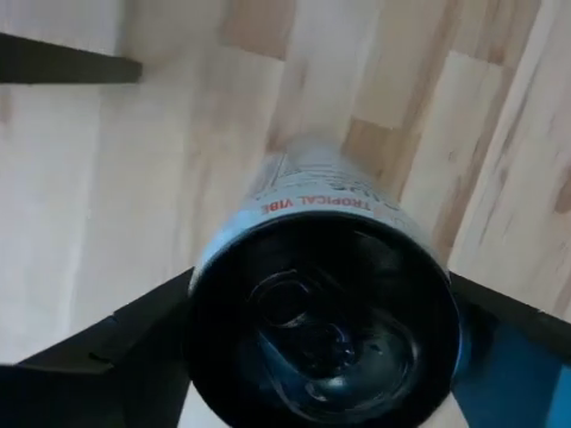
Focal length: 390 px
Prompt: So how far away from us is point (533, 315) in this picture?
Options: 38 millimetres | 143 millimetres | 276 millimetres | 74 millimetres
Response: 74 millimetres

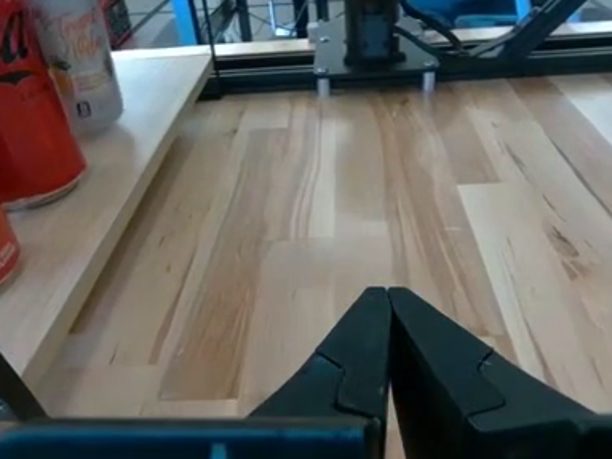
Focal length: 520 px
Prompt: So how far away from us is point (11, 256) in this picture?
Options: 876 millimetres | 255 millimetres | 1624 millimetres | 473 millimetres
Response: 255 millimetres

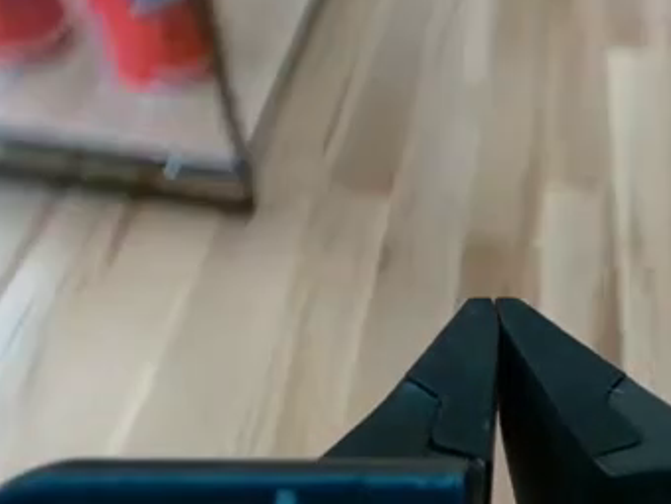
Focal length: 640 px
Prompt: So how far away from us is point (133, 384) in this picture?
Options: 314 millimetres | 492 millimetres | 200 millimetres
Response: 314 millimetres

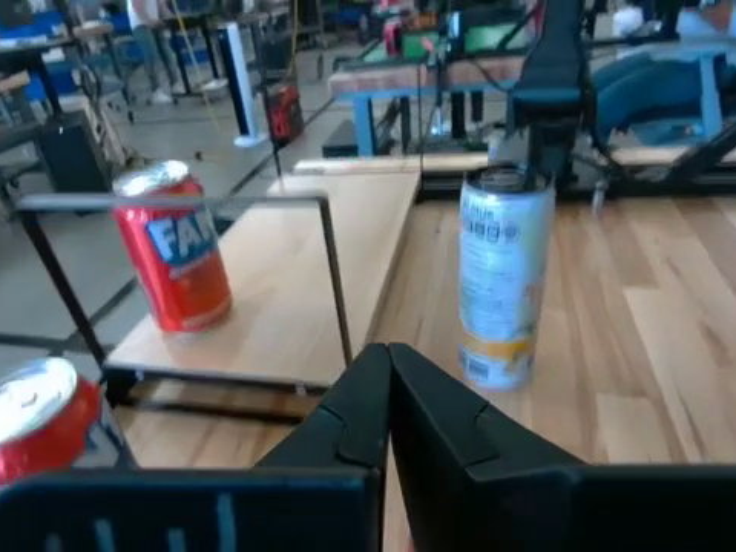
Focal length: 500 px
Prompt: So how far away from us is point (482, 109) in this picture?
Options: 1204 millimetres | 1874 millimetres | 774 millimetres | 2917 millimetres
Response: 2917 millimetres

